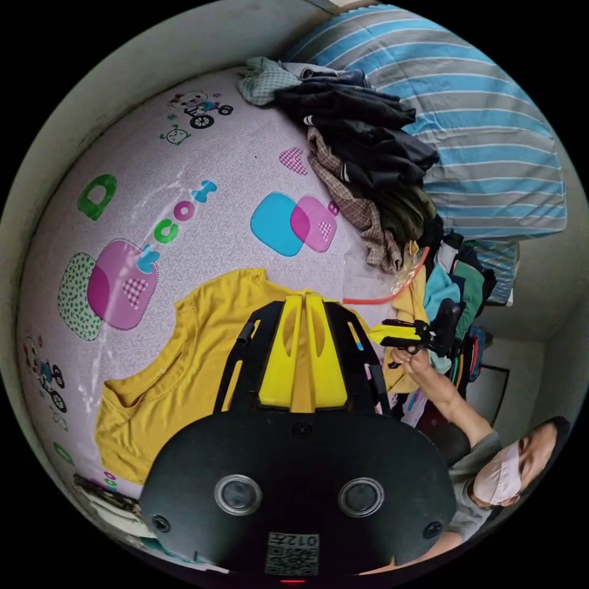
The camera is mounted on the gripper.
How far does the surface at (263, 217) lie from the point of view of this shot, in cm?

About 38.6cm

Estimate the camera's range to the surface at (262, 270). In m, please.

About 0.383m

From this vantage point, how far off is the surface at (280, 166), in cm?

About 40.3cm

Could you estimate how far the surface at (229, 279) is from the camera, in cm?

About 34.5cm

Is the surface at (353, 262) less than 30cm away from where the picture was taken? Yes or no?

No

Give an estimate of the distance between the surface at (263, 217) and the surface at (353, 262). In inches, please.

About 12.8in

